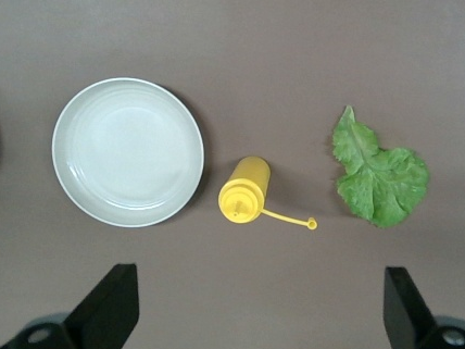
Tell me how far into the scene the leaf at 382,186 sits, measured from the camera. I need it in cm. 55.9 centimetres
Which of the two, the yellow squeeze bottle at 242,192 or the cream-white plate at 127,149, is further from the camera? the cream-white plate
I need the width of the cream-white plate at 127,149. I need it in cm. 19.8 centimetres
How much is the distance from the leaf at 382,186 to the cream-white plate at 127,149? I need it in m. 0.346 metres
